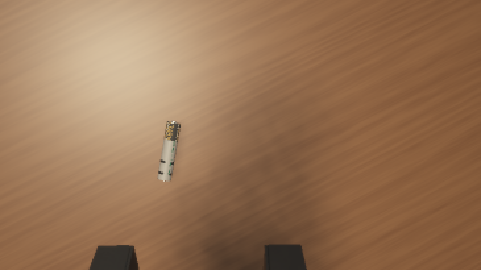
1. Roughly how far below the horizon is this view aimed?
About 81 deg
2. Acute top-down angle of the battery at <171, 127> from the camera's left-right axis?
About 79 deg
